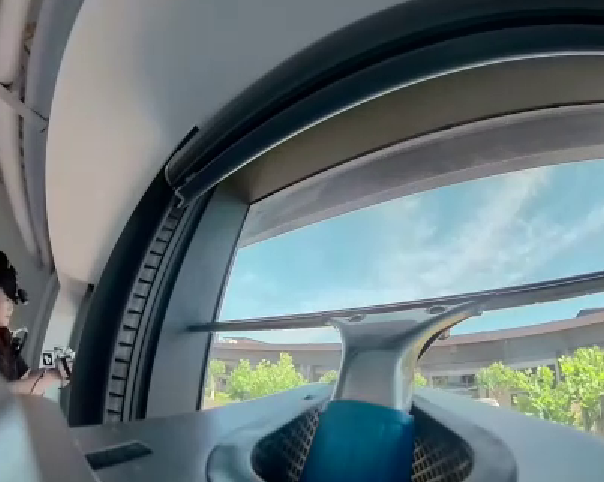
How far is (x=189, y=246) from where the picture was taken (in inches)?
8.69

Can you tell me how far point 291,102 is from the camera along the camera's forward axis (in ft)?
0.482

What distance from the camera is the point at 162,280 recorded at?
205 millimetres

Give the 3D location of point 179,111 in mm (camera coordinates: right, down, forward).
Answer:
(-173, -176, 292)

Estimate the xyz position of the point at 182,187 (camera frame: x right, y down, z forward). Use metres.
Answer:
(-0.124, -0.056, 0.234)

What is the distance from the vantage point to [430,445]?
50 millimetres

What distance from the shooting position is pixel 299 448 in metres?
0.064

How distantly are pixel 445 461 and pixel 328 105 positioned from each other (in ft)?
0.598

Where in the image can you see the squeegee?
(478,295)

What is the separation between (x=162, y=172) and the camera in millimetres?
260

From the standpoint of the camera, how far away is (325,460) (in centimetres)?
5.8

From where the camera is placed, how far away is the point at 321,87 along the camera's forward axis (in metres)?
0.132
